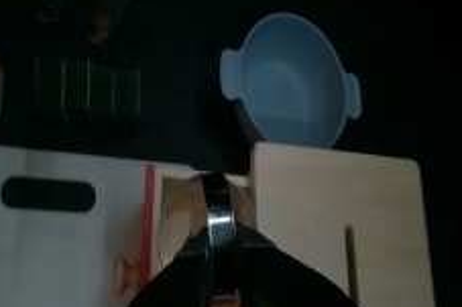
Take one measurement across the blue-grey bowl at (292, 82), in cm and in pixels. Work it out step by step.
Actual size: about 12.2 cm
Opposite edges: (242, 124), (334, 53)
Size in pixels = sqrt((334 - 242)^2 + (124 - 53)^2) = 116 px
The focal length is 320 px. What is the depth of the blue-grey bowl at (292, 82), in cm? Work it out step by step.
Depth = focal length * actual size / size in pixels = 320 * 12.2 / 116 = 33.7 cm
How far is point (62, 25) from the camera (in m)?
0.324
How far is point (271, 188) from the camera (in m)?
0.229
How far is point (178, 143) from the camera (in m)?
0.331
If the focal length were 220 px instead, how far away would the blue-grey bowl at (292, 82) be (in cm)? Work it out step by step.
Depth = focal length * actual size / size in pixels = 220 * 12.2 / 116 = 23.1 cm
